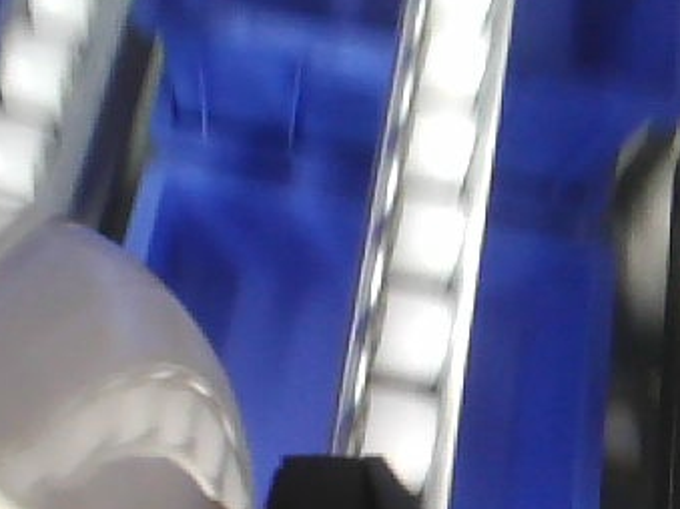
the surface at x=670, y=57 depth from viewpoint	68.3 centimeters
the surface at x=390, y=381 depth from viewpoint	32.7 centimeters
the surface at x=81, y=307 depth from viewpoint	10.6 centimeters
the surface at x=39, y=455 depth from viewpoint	7.9 centimeters
